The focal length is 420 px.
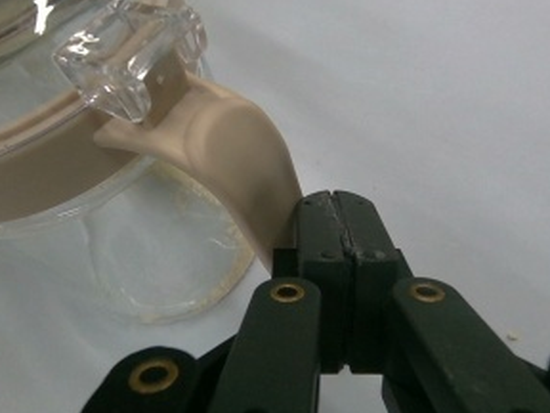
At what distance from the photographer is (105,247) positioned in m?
0.179

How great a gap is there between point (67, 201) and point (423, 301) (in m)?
0.069

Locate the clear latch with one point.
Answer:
(125, 58)

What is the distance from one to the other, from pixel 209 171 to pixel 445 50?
0.173m

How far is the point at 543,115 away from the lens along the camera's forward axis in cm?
16.8

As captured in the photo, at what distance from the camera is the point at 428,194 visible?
0.160 metres

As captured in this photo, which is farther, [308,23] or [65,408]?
[308,23]

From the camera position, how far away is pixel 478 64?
0.189 m

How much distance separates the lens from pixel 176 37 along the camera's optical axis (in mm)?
71

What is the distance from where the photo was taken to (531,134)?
0.164m

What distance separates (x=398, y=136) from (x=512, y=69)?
65mm

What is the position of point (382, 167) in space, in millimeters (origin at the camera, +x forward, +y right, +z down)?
(171, 45, -16)

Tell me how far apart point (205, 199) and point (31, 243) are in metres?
0.079

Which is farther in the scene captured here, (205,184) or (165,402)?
(205,184)

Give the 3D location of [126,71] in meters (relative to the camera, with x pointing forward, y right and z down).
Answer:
(0.066, -0.023, -0.021)

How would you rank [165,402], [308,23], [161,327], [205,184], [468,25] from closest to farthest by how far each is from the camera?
[165,402]
[205,184]
[161,327]
[468,25]
[308,23]

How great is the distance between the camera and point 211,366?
62mm

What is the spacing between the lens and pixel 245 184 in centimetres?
6.8
